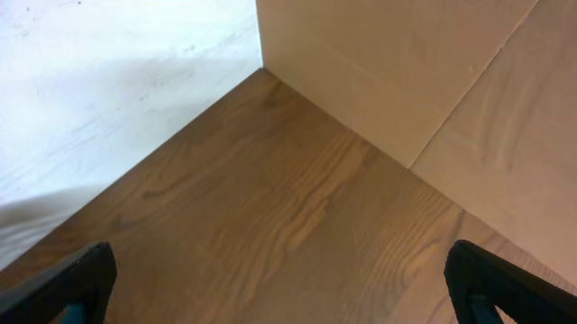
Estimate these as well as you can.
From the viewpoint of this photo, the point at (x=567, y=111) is 31 cm away.
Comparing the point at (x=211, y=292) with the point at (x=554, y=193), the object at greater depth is the point at (x=211, y=292).
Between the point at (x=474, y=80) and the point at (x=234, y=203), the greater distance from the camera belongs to the point at (x=234, y=203).
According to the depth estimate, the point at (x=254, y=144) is 62 cm from the camera.
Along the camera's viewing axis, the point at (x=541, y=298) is 6 cm out.
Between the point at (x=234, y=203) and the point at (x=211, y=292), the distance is 16 cm.
